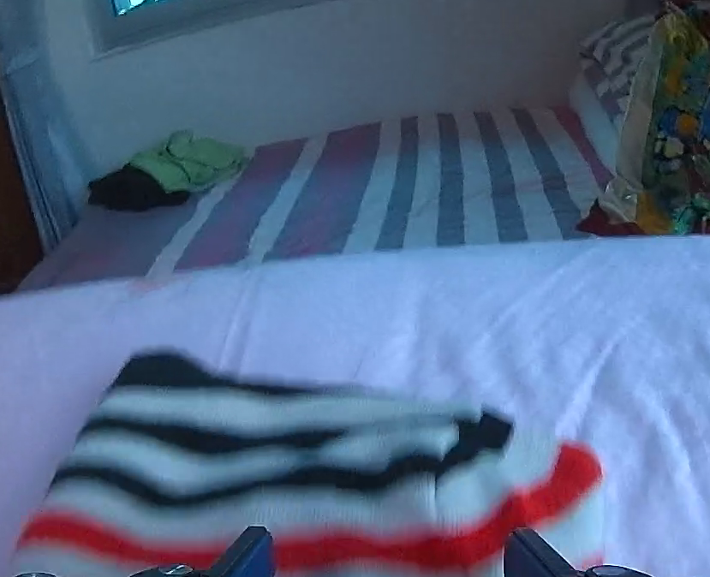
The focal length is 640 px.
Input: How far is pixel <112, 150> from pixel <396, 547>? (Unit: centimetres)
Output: 187.6cm
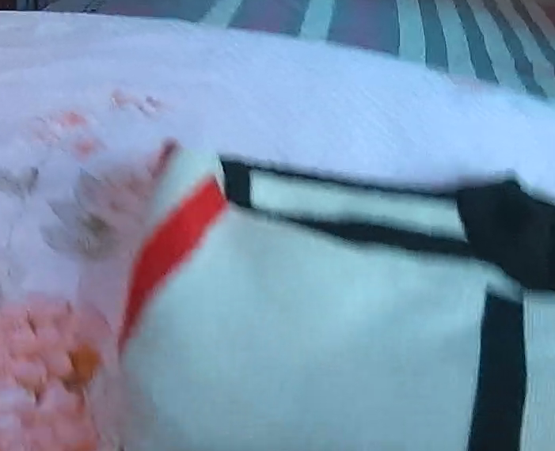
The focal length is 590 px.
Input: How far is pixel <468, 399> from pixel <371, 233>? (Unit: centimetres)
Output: 10.5cm
